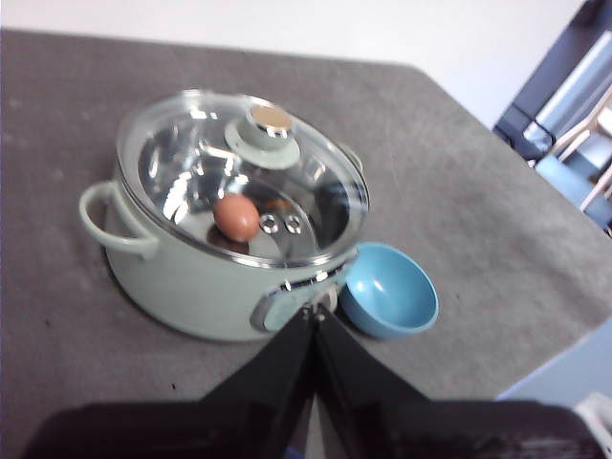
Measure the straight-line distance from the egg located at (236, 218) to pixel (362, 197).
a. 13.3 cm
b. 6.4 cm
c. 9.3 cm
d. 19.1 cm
a.
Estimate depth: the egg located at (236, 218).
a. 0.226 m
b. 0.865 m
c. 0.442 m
c.
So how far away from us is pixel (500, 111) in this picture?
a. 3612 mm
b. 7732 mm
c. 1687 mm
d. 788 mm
c.
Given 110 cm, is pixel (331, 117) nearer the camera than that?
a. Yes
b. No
a.
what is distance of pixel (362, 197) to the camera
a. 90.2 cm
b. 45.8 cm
b.
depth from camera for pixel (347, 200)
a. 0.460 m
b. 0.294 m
a.
